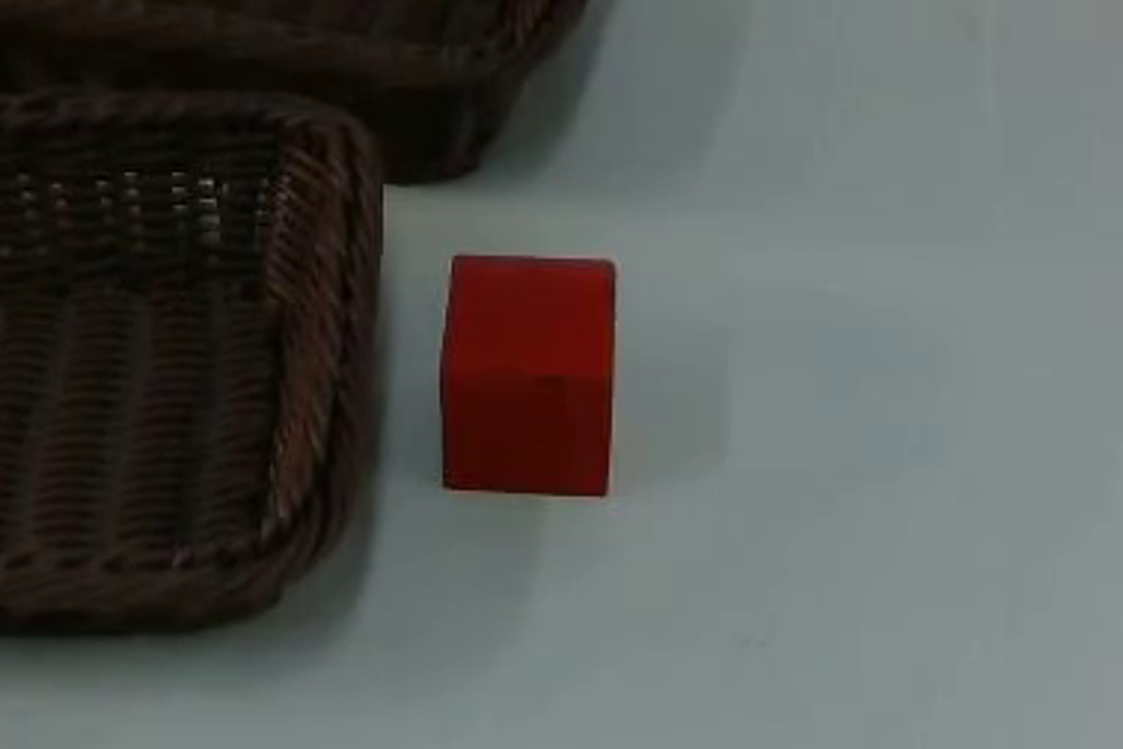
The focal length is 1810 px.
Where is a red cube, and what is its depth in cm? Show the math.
Pixel: (527, 373)
Edge pixels: (527, 257), (527, 491)
Span in pixels = 491 - 257 = 234 px
True span: about 6.6 cm
Distance = focal length * true span / span in pixels = 1810 * 6.6 / 234 = 51.1 cm
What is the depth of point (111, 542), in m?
0.50
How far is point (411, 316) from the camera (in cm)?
57.6
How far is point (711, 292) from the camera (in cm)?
58.1
